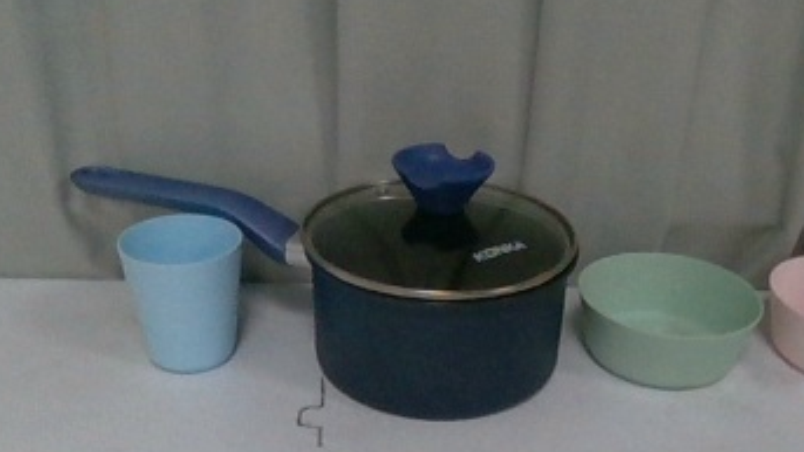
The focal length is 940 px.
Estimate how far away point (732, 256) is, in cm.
68.9
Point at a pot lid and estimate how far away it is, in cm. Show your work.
Position in the image: (348, 235)
Endpoints: (305, 222), (566, 222)
Size in the image = 566 - 305 = 261 px
True size ~ 16.2 cm
Depth = focal length * true size / size in the image = 940 * 16.2 / 261 = 58.3 cm
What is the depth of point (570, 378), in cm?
62.0
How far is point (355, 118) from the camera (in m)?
0.614
